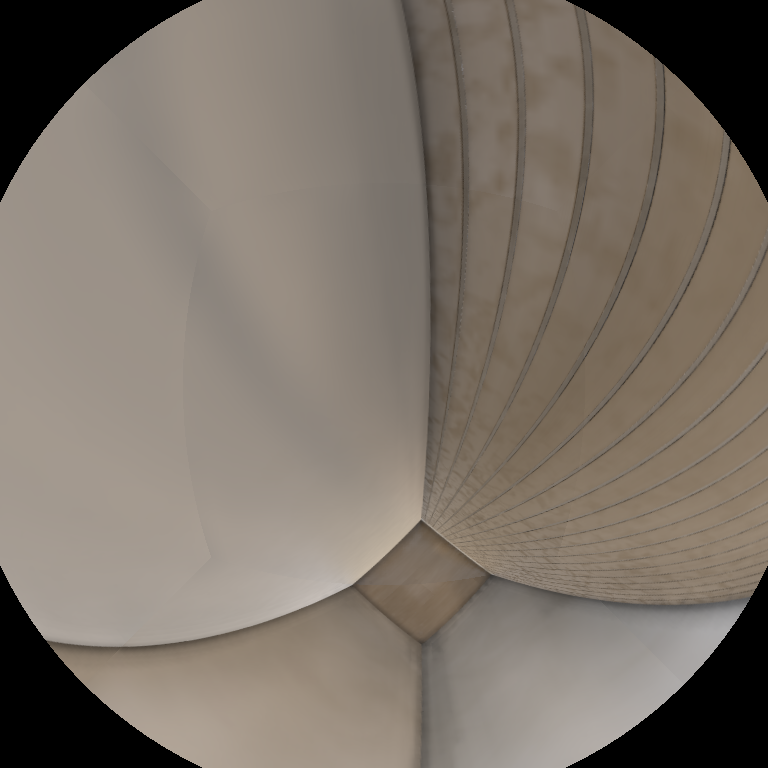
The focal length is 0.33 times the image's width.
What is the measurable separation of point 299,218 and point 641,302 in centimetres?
16.3

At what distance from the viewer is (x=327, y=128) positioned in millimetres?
67

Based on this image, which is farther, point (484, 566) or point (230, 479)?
point (484, 566)

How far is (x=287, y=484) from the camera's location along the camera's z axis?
0.607ft

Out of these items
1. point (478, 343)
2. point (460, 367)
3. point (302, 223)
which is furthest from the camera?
point (460, 367)

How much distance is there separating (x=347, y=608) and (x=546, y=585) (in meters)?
0.88

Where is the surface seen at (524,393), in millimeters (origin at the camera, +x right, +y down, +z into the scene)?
(111, 8, 182)

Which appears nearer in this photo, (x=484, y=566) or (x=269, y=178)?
(x=269, y=178)

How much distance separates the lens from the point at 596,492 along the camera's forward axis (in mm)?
170

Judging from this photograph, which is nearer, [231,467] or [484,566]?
[231,467]

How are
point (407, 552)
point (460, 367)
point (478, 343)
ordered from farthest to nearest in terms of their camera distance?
1. point (407, 552)
2. point (460, 367)
3. point (478, 343)

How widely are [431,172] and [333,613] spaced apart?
1.26m

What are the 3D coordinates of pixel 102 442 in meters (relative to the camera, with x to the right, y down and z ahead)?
(-0.124, 0.026, 0.061)

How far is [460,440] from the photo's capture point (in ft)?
1.06

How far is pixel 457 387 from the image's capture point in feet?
0.82

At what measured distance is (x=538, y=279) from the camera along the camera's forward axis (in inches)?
4.57

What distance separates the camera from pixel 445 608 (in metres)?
1.06

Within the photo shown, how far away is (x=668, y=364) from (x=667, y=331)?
0.065ft

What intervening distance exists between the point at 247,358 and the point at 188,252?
2.22 inches

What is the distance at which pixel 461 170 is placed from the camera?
10.0cm

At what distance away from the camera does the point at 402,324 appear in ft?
0.61

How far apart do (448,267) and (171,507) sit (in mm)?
239

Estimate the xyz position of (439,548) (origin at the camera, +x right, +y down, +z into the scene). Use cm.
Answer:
(33.6, 99.5, 130.3)
